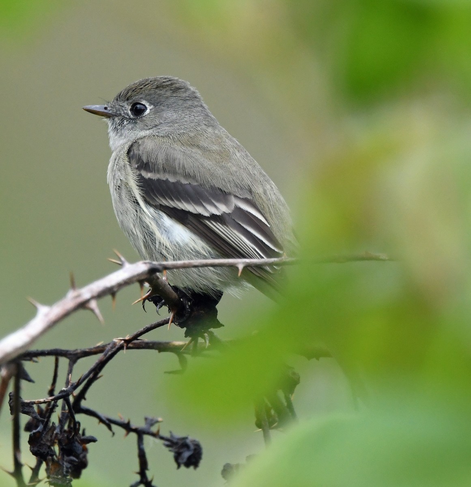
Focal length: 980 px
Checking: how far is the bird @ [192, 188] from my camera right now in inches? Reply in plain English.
Approximately 13 inches.
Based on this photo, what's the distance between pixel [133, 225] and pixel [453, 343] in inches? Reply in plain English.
Straight line: 8 inches.
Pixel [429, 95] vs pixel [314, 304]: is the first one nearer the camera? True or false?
False.
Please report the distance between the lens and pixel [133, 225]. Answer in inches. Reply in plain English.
Looks like 13 inches.
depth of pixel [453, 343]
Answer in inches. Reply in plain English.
I'd estimate 6 inches.
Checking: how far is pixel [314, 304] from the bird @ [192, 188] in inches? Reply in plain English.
7 inches
